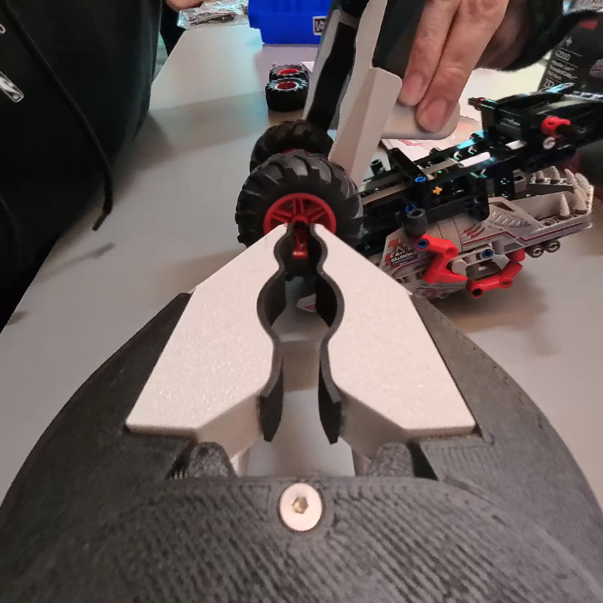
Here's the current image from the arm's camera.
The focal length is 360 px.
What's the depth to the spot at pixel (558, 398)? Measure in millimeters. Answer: 182 mm.
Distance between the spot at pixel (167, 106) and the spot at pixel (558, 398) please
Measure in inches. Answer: 21 in.
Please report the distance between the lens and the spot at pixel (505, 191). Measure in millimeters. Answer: 173 mm.
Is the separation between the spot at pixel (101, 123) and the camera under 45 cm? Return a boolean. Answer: True
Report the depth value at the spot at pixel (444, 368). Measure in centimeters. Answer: 8 cm.
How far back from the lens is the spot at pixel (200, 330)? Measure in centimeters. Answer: 8 cm.
